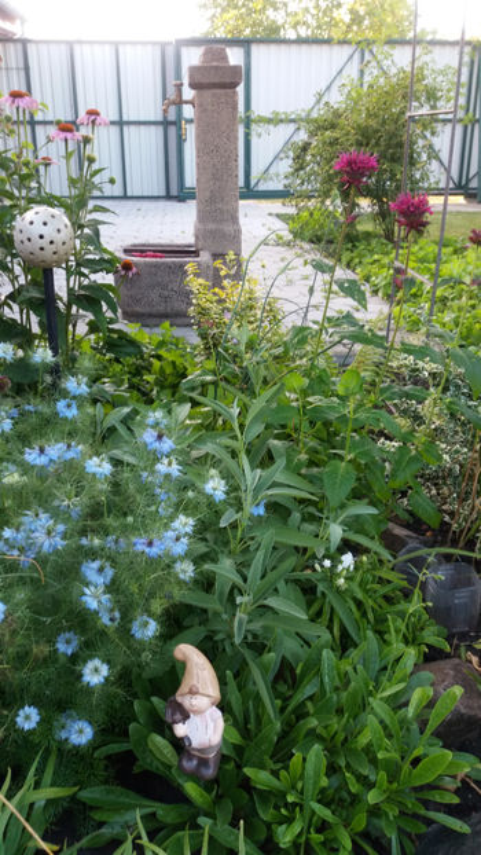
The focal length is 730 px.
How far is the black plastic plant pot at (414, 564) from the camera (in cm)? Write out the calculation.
Edge pixels: (429, 545), (401, 576)
True span ≈ 11.3 cm
Apparent span = √((429 - 401)² + (576 - 545)²) = 42 px
Distance from the camera = focal length · true span / apparent span = 730 · 11.3 / 42 = 196.4 cm
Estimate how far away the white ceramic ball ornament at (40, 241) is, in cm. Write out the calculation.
Edge pixels: (43, 205), (43, 268)
True span ≈ 15.9 cm
Apparent span = 268 - 205 = 63 px
Distance from the camera = focal length · true span / apparent span = 730 · 15.9 / 63 = 184.2 cm
